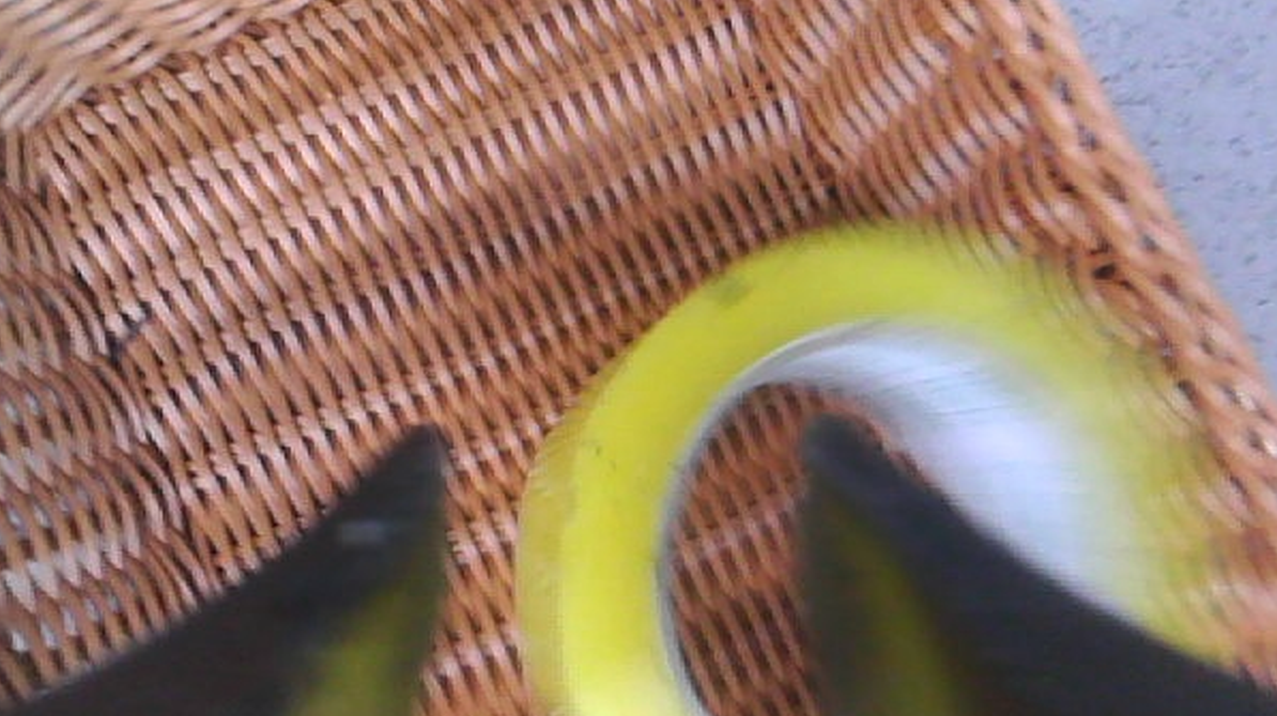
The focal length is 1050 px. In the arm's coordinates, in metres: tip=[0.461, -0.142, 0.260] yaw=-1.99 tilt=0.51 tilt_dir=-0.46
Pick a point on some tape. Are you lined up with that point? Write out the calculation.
Tape: at (1027, 415)
Spot straight below the gripper: (592, 493)
Error right in the image ≈ 0.087 m
Error up in the image ≈ 0.017 m
Image right, in the arm's axes = (cos(yaw), sin(yaw)) = (cos(-1.99), sin(-1.99)) = (-0.407, -0.913)
Image up, in the arm's axes = (-sin(yaw), cos(yaw)) = (0.913, -0.407)
Move = error right · image right + error up · image up = 0.087 · (-0.407, -0.913) + 0.017 · (0.913, -0.407) = (-0.020, -0.086) m
Target = tip + move = (0.461, -0.142) + (-0.020, -0.086) = (0.441, -0.228) m
Length of the move = √((-0.020)² + (-0.086)²) = 0.088 m
Lined up (within 0.02 m)? 0.088 ≥ 0.02, so no
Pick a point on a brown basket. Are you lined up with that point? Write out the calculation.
Brown basket: at (362, 95)
Spot straight below the gripper: (592, 493)
Error right in the image ≈ -0.054 m
Error up in the image ≈ 0.085 m
Image right, in the arm's axes = (cos(yaw), sin(yaw)) = (cos(-1.99), sin(-1.99)) = (-0.407, -0.913)
Image up, in the arm's axes = (-sin(yaw), cos(yaw)) = (0.913, -0.407)
Move = error right · image right + error up · image up = -0.054 · (-0.407, -0.913) + 0.085 · (0.913, -0.407) = (0.100, 0.015) m
Target = tip + move = (0.461, -0.142) + (0.100, 0.015) = (0.561, -0.127) m
Length of the move = √(0.100² + 0.015²) = 0.101 m
Lined up (within 0.02 m)? 0.101 ≥ 0.02, so no
